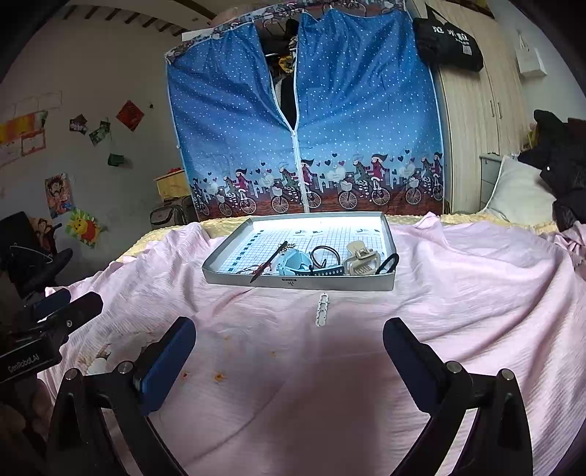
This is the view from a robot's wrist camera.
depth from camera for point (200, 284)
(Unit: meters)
0.413
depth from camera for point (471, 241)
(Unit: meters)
0.352
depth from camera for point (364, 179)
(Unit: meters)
1.019
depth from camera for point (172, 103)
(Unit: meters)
1.078
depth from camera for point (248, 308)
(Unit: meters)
0.333
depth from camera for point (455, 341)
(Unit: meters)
0.192
